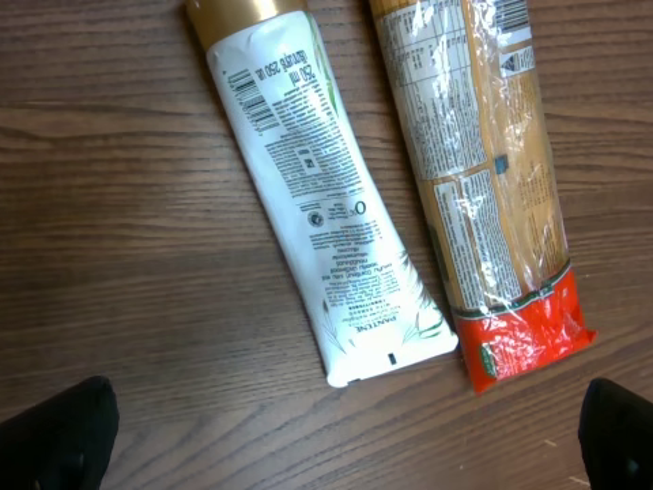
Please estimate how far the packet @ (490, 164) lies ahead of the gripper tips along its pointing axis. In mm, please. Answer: About 154 mm along the axis.
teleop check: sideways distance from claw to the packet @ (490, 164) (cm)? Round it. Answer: About 8 cm to the right, I think.
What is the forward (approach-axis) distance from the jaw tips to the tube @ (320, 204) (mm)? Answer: About 122 mm.
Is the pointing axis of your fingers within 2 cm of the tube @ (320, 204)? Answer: Yes
